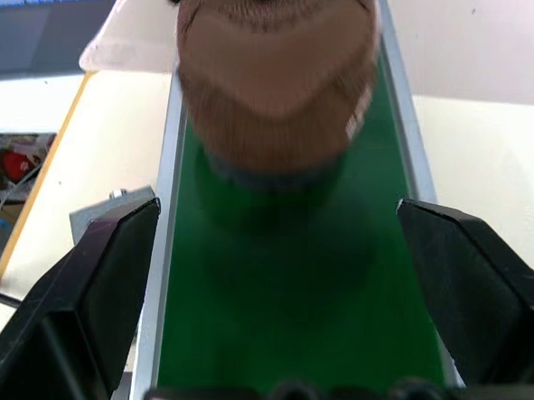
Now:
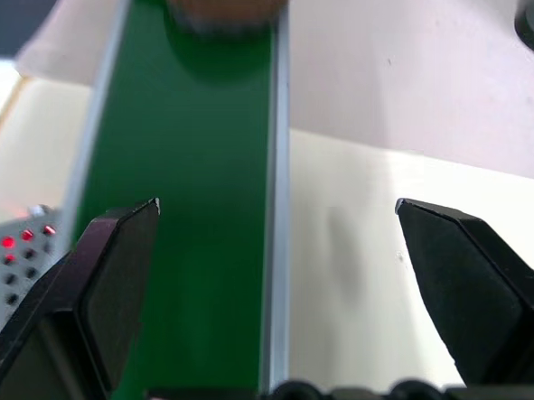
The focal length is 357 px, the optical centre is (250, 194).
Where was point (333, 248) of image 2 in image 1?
hidden
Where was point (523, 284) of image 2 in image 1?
on the gripper
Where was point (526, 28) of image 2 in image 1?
out of view
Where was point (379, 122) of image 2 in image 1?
[476, 69]
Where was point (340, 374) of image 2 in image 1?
hidden
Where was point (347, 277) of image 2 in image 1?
hidden
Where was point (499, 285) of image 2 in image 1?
on the gripper
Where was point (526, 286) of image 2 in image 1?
on the gripper
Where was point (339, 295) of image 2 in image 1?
hidden
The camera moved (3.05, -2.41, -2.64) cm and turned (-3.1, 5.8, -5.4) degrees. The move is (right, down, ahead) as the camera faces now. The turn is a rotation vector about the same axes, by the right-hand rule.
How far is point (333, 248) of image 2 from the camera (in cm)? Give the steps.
In image 1: hidden, so can't triangulate
Depth by eye ≈ 20.3 cm
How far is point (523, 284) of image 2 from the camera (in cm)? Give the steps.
In image 1: it moves with the camera, so can't triangulate
Depth by eye ≈ 6.3 cm
